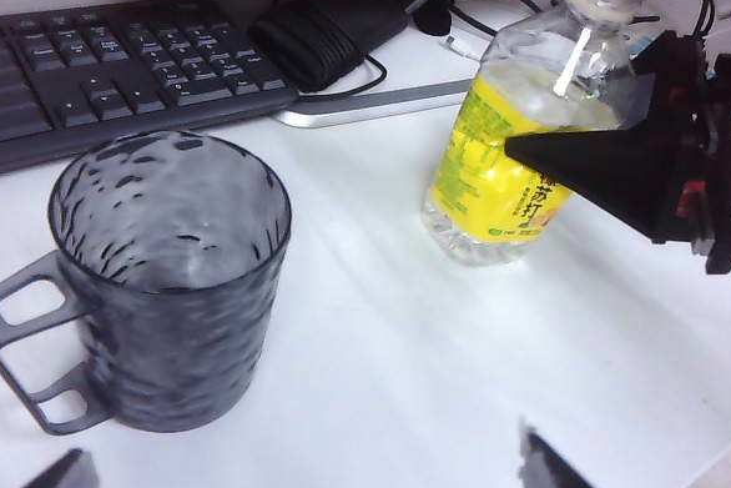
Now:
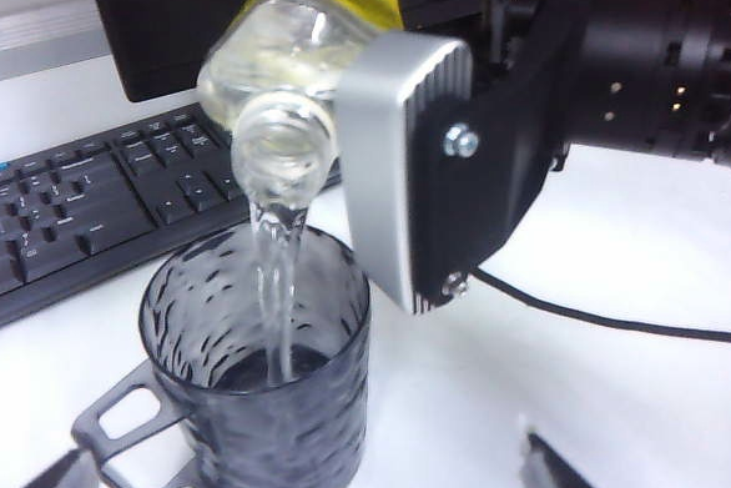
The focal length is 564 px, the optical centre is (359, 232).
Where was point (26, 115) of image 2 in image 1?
out of view
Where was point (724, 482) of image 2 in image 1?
[564, 422]
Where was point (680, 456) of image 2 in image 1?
[532, 397]
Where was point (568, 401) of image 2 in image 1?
[445, 343]
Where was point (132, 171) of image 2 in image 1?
[30, 64]
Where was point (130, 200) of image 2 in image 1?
[25, 94]
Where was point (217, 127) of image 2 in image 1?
[131, 35]
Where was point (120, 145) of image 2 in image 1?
[17, 34]
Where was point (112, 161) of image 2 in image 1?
[7, 50]
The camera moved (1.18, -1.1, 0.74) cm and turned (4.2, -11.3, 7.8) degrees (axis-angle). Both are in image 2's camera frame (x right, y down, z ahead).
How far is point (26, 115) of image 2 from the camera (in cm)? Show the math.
In image 1: out of view, so can't triangulate
Depth ≈ 38.1 cm
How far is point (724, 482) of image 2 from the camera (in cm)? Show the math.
In image 1: (564, 422)
Lens distortion: small
With the camera's turn undone = (564, 422) rotated by (-4.2, 11.3, -7.8) degrees = (741, 450)
Shift in y = 450 - 482 = -32 px
Pixels from centre = 450 - 232 = 218 px
Depth = (focal length · move down - pixels from centre · move ahead) / shift = (564 · (-1.1) - 218 · 0.74) / (-32) = (-620.4 - 161.32) / (-32) = -781.72 / (-32) = 24.4 cm
